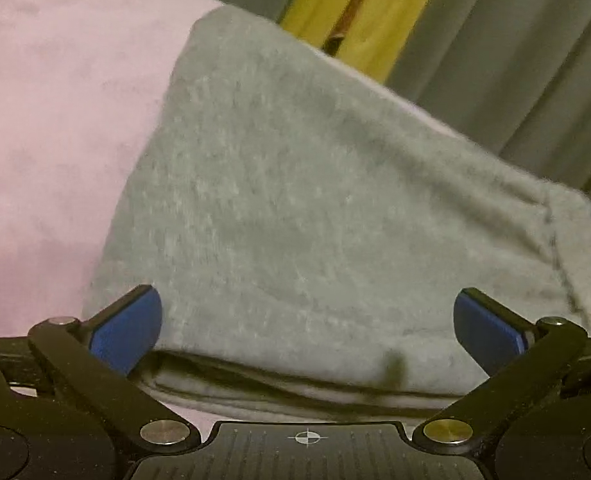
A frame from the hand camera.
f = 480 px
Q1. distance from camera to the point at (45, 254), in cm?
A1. 19.6 cm.

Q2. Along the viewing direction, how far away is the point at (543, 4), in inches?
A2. 41.7 in.

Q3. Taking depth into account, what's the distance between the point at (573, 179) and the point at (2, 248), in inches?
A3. 63.2 in.

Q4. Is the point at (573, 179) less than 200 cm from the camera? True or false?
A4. True.

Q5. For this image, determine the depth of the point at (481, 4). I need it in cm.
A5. 108.4 cm.

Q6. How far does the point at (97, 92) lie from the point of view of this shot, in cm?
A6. 28.6 cm.

